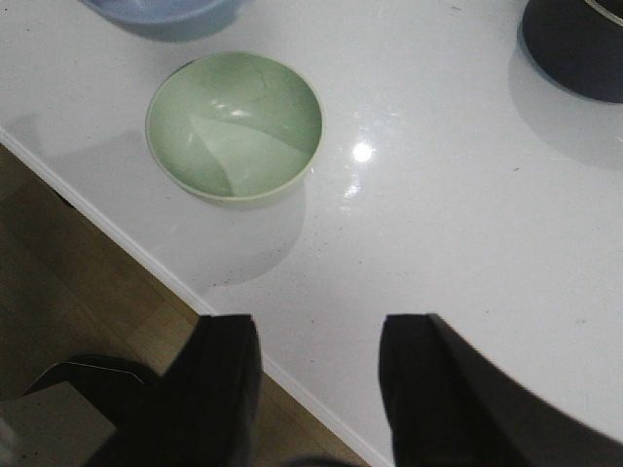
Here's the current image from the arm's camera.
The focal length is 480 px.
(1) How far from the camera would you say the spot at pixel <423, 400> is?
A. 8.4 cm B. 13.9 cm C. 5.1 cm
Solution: A
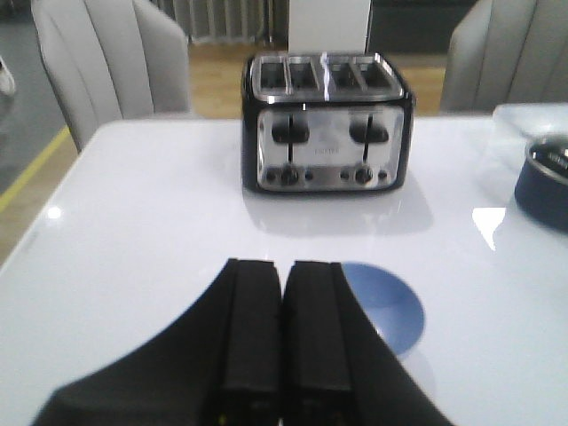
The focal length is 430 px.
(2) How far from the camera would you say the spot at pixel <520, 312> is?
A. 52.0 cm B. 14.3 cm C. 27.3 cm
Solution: A
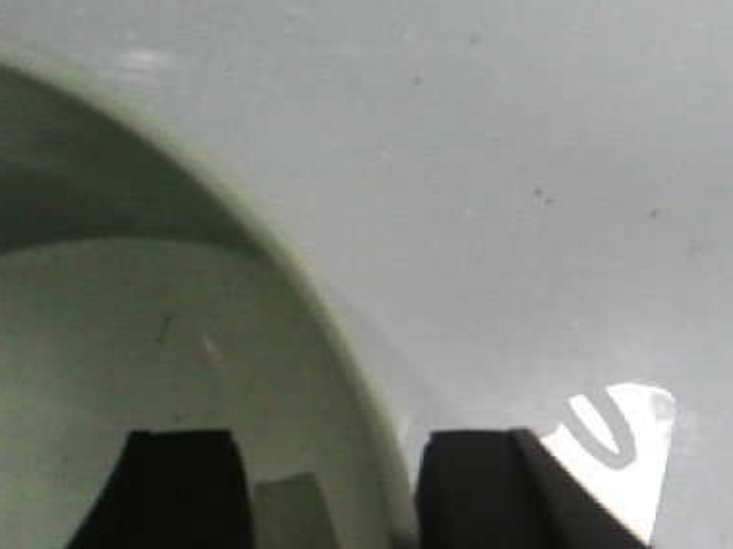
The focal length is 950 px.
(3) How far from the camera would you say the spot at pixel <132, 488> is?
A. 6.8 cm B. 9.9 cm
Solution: B
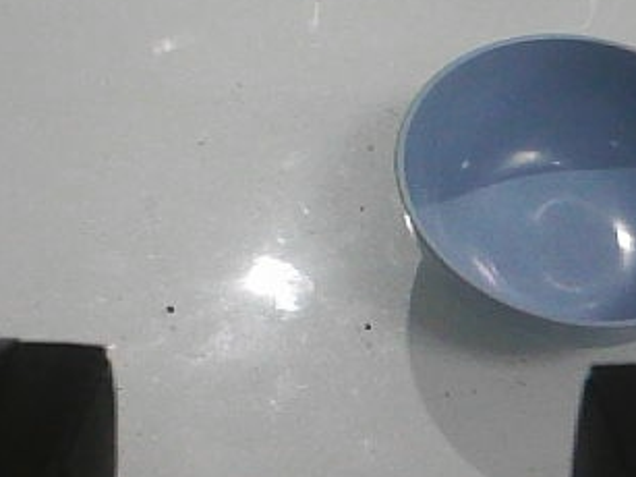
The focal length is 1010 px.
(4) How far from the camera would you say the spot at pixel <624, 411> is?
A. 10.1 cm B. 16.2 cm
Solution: A
